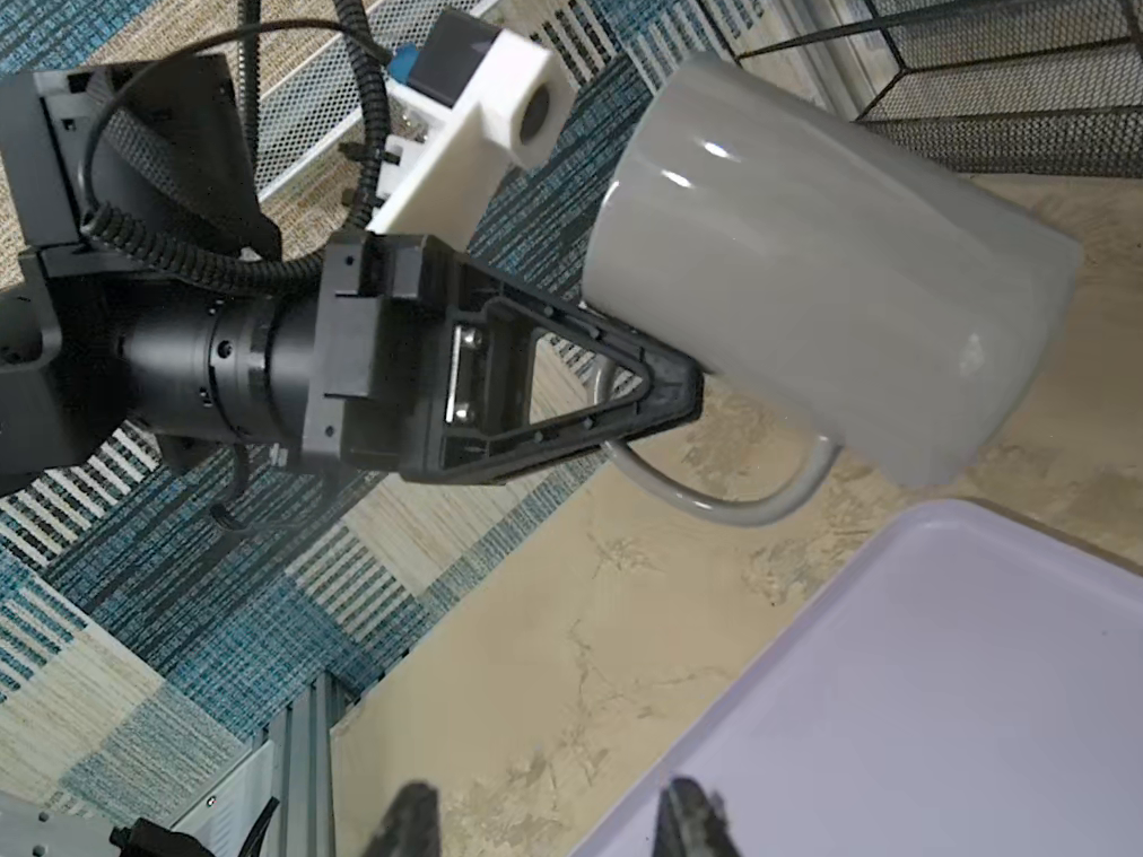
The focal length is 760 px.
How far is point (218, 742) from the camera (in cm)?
73.5
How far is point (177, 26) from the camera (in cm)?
59.3
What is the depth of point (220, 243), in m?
0.253
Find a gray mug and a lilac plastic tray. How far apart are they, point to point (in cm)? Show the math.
Gray mug: at (872, 293), depth ~ 19.2 cm
Lilac plastic tray: at (1114, 842), depth ~ 26.9 cm
Offset in the image plane ~ 20.9 cm
Depth offset = 26.9 - 19.2 = 7.7 cm
Straight-line distance = sqrt(offset in the image plane**2 + depth offset**2) = sqrt(20.9**2 + 7.7**2) = 22.3 cm
